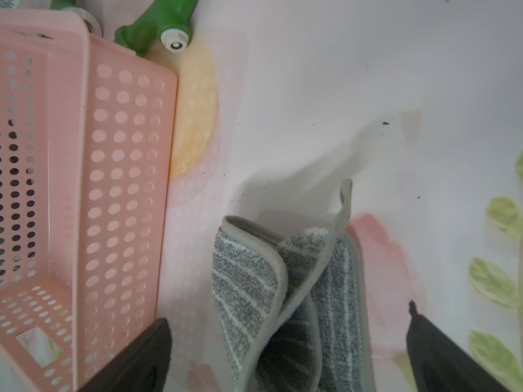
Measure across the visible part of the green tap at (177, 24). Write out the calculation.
Physical span ~ 4.3 cm
Edges: (152, 3), (191, 37)
Apparent span = sqrt((191 - 152)**2 + (37 - 3)**2) = 52 px
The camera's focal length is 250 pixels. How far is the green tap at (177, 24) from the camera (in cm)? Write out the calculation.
Distance from the camera = focal length * physical span / apparent span = 250 * 4.3 / 52 = 20.7 cm
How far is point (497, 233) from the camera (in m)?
0.152
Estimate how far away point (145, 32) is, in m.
0.236
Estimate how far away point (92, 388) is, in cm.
6.4
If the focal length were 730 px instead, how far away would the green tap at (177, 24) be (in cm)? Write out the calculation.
Distance from the camera = focal length * physical span / apparent span = 730 * 4.3 / 52 = 60.4 cm
